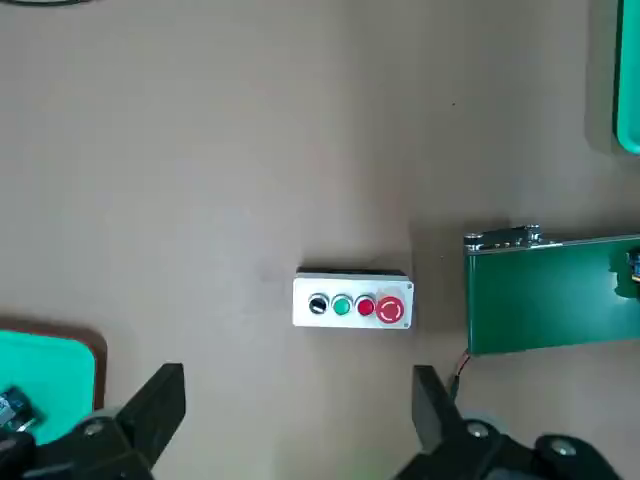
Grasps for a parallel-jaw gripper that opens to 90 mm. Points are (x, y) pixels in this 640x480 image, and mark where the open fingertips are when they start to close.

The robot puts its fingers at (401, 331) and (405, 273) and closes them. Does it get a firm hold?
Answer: No

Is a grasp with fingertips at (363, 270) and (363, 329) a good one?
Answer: Yes

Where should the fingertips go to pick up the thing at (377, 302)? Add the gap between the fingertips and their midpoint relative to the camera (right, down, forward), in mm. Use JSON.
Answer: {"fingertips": [[359, 329], [364, 270]], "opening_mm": 88, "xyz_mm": [58, 79, 561]}

